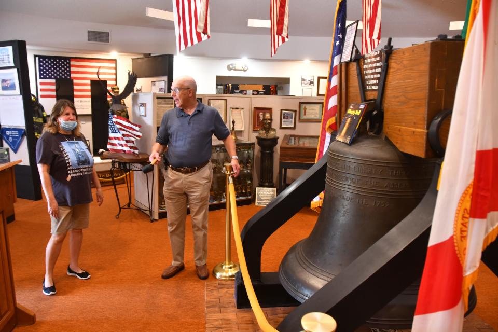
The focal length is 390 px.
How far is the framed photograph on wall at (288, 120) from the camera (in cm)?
660.9
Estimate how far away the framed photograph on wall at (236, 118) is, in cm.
639.1
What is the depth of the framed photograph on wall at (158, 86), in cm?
768.0
